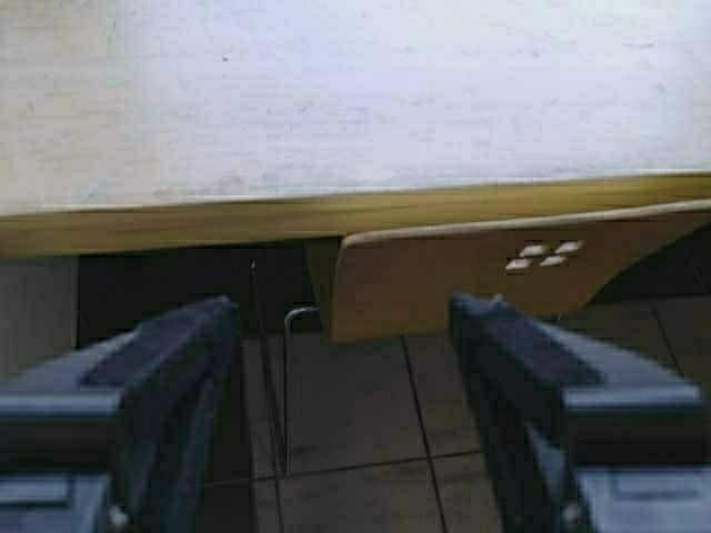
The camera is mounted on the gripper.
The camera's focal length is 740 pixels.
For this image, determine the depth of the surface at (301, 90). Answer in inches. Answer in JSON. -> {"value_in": 30.9}
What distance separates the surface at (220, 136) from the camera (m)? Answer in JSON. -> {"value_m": 0.742}
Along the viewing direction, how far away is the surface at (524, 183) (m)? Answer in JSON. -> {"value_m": 0.761}
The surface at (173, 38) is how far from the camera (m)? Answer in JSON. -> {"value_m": 0.799}
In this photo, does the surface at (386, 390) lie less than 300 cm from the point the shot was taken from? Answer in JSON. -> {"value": true}
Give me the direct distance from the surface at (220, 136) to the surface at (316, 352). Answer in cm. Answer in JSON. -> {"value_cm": 71.4}
